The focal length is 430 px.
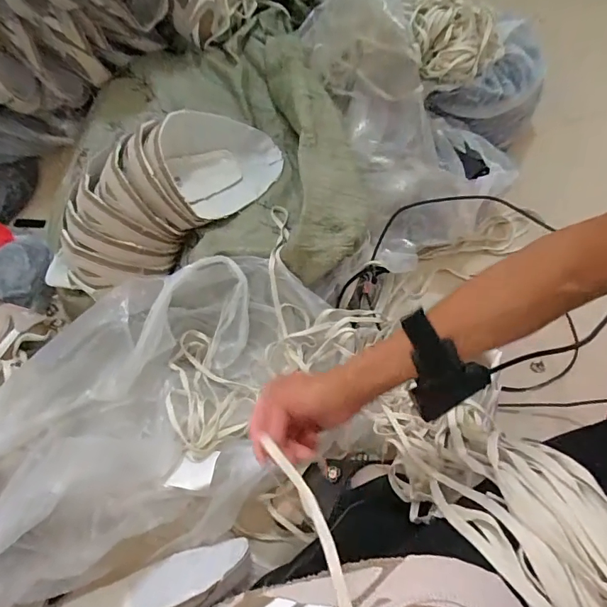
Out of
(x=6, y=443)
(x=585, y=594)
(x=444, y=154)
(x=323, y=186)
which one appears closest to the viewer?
(x=585, y=594)

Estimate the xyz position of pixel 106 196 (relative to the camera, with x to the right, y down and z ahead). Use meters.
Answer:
(-0.268, -0.146, 0.582)

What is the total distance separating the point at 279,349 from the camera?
624 millimetres

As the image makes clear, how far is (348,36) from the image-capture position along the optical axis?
737 mm

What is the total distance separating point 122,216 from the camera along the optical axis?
57.6cm

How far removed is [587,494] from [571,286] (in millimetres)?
139

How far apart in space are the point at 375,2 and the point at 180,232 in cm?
46.5

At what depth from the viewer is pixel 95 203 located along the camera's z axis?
573mm

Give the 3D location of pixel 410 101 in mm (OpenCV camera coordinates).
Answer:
(176, -335, 706)

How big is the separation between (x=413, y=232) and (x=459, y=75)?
265 mm

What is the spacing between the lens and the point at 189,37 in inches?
32.06

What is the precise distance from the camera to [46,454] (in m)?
0.46

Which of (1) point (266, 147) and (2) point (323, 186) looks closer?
(2) point (323, 186)

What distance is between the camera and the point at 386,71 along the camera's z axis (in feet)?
2.28

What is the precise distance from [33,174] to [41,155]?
4.5 centimetres

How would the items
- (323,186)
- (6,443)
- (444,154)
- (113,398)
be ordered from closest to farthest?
(6,443) < (113,398) < (323,186) < (444,154)

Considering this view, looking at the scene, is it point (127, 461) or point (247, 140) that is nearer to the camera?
point (127, 461)

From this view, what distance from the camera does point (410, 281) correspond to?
29.22 inches

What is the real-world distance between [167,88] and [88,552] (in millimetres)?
711

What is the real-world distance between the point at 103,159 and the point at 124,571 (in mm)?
555

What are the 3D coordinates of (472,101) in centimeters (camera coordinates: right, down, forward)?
(28.4, -33.9, 71.6)

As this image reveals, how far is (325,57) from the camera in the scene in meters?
0.78

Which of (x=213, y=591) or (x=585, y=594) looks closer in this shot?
(x=585, y=594)
